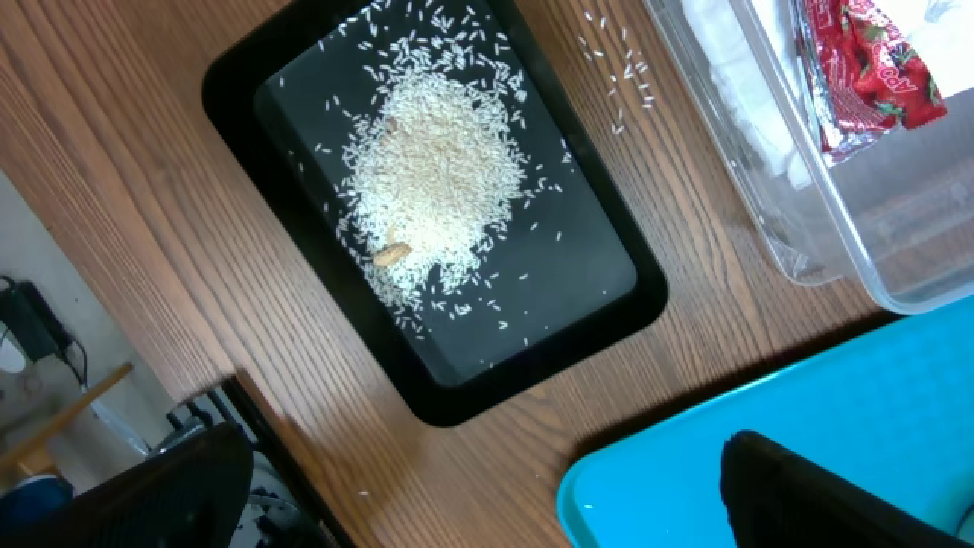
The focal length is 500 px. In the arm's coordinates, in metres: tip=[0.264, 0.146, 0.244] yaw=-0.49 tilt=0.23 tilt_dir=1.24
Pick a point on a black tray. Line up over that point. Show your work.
Black tray: pixel (589, 297)
Going straight down, the gripper lands at: (503, 242)
Gap right in the picture ≈ 0.061 m
Gap up in the picture ≈ -0.038 m
Picture right, in the arm's axes = (cos(yaw), sin(yaw)) = (cos(-0.49), sin(-0.49)) = (0.882, -0.471)
Picture up, in the arm's axes = (-sin(yaw), cos(yaw)) = (0.471, 0.882)
Move = gap right × picture right + gap up × picture up = 0.061 × (0.882, -0.471) + (-0.038) × (0.471, 0.882) = (0.036, -0.062) m
New position = tip + move = (0.264, 0.146) + (0.036, -0.062) = (0.300, 0.084) m
Length of the move = √(0.036² + (-0.062)²) = 0.072 m
Lined up already (within 0.02 m)? 0.072 ≥ 0.02, so no
